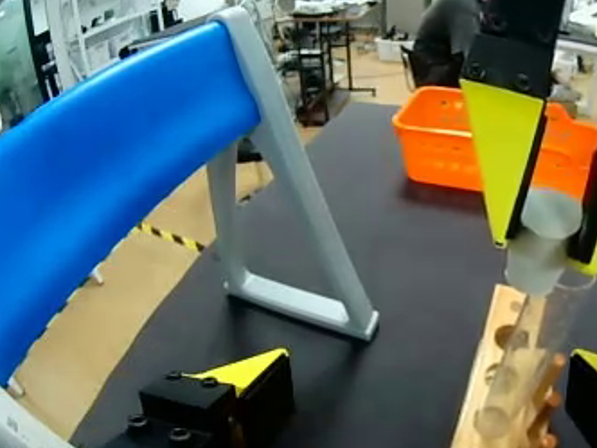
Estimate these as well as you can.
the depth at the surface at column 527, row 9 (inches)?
2.8 in.

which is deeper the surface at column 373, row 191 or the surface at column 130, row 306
The surface at column 130, row 306.

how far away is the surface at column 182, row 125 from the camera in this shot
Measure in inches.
7.3 in.

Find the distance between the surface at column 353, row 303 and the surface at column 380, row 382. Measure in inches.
2.8 in.

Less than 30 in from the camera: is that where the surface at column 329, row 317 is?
Yes.

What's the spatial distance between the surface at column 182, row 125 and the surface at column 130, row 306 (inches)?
62.6 in.

